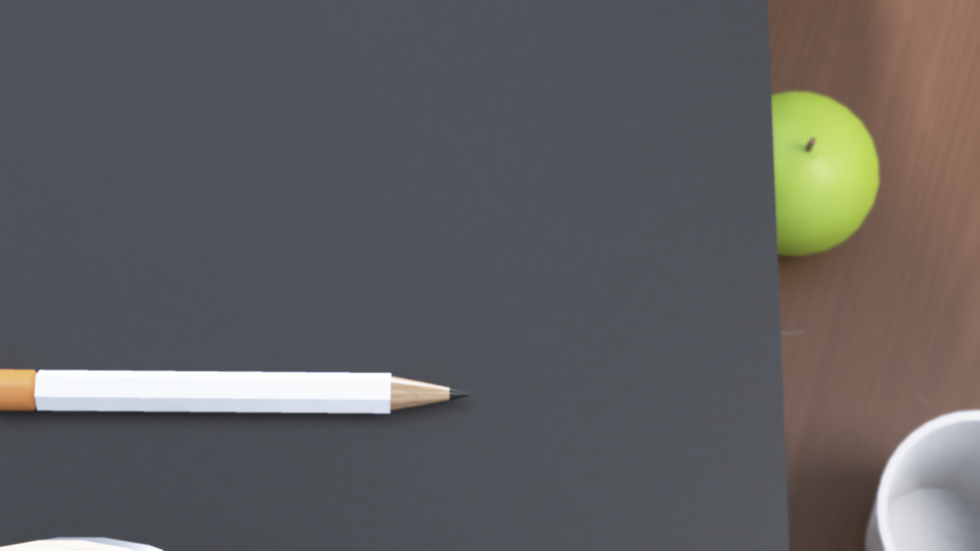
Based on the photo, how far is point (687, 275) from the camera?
1.406 ft

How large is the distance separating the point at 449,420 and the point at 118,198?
79 millimetres

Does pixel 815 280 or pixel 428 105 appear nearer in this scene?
pixel 428 105

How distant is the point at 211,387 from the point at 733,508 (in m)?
0.101

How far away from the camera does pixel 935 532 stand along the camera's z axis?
0.809 m

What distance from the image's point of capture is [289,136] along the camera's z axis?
0.434 meters

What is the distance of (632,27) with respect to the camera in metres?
0.442

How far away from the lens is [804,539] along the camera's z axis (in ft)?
2.661

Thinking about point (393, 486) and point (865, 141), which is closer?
point (393, 486)

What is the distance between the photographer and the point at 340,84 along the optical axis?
43.7 cm

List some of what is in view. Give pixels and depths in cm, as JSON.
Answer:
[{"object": "pencil", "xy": [215, 392], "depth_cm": 41.2}]

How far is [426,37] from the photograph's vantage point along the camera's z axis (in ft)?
1.445

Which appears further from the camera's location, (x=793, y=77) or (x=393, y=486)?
(x=793, y=77)

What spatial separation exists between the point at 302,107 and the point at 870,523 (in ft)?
1.322

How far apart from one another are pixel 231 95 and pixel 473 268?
60 mm

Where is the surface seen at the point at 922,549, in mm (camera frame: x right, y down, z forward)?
(159, 101, 807)

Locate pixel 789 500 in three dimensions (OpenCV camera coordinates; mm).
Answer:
(111, 83, 815)

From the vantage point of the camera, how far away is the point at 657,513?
0.416 meters
